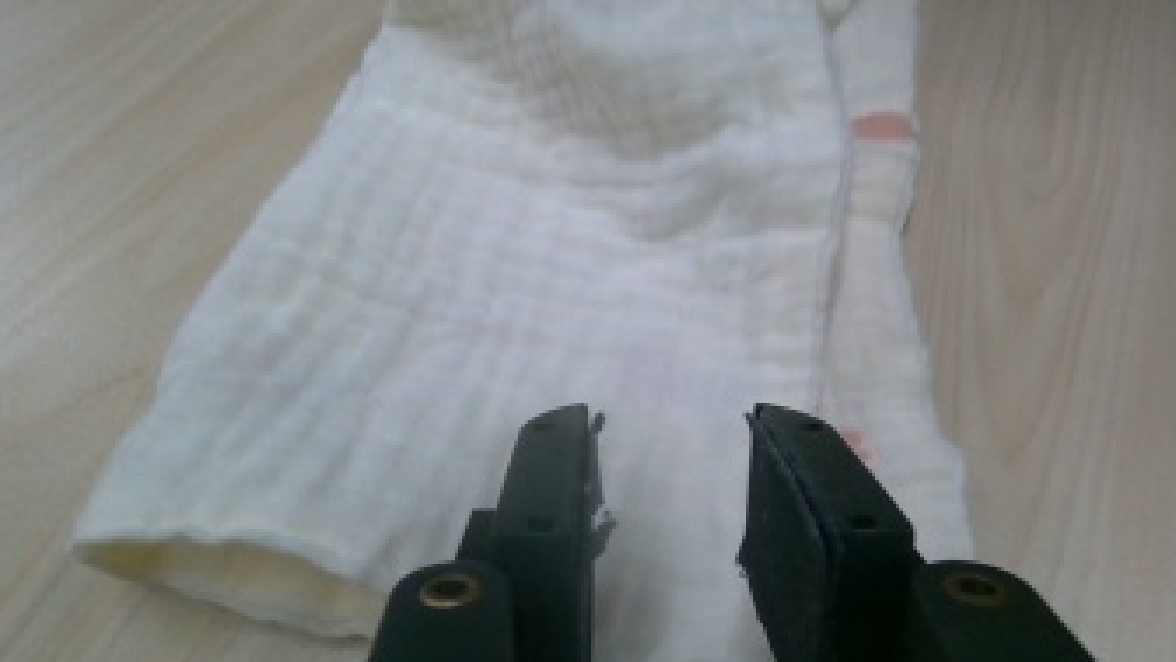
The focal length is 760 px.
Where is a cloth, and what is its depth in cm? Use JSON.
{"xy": [579, 218], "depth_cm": 17.8}
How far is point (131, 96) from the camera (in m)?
0.19
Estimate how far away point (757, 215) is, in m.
0.18
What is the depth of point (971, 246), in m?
0.19
